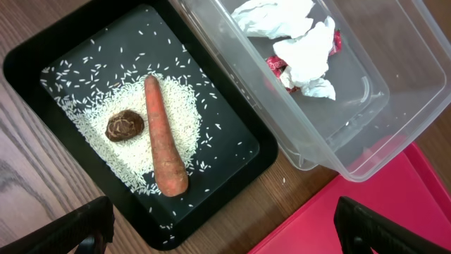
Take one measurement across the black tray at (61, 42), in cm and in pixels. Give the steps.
Actual size ≈ 27.0 cm
Opposite edges: (67, 17), (226, 202)
Apparent size = √((226 - 67)² + (202 - 17)²) = 244 px
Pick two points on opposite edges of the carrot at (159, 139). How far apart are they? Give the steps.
Actual size ≈ 13.0 cm
Opposite edges: (144, 88), (176, 195)
Apparent size = √((176 - 144)² + (195 - 88)²) = 112 px
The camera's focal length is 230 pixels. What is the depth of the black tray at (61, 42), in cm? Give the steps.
Depth = focal length · actual size / apparent size = 230 · 27.0 / 244 = 25.5 cm
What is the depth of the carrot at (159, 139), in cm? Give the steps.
Depth = focal length · actual size / apparent size = 230 · 13.0 / 112 = 26.7 cm
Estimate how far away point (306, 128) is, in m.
0.214
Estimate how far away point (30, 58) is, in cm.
24.8
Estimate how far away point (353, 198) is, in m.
0.331
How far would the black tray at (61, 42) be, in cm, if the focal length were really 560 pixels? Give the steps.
Depth = focal length · actual size / apparent size = 560 · 27.0 / 244 = 62.0 cm
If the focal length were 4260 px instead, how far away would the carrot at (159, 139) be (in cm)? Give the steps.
Depth = focal length · actual size / apparent size = 4260 · 13.0 / 112 = 494.5 cm
